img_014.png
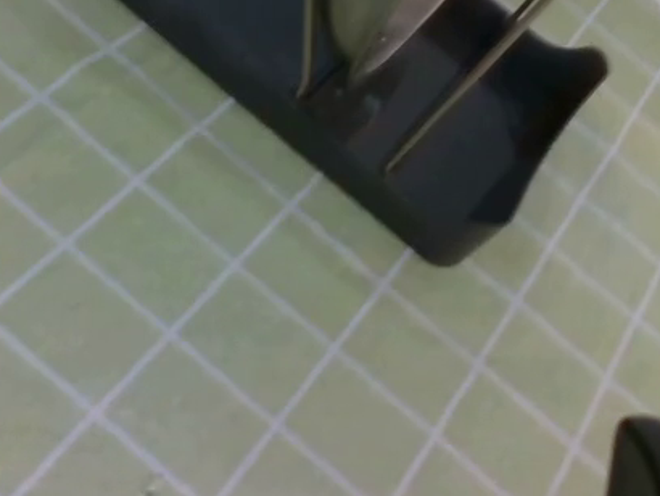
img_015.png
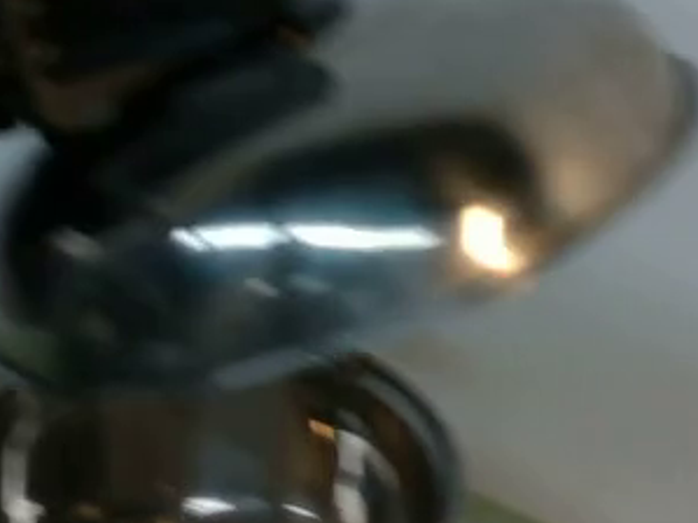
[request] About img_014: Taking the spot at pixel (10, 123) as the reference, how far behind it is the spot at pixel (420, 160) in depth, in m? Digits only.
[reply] 0.08
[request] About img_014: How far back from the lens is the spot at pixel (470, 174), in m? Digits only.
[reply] 0.45
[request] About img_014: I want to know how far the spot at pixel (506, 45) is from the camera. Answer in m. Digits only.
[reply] 0.34
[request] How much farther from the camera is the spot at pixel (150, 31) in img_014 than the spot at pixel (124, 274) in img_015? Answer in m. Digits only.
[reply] 0.08
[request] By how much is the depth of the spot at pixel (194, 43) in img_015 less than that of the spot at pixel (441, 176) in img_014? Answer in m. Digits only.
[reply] 0.08
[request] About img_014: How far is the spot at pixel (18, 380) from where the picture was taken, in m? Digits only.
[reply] 0.31
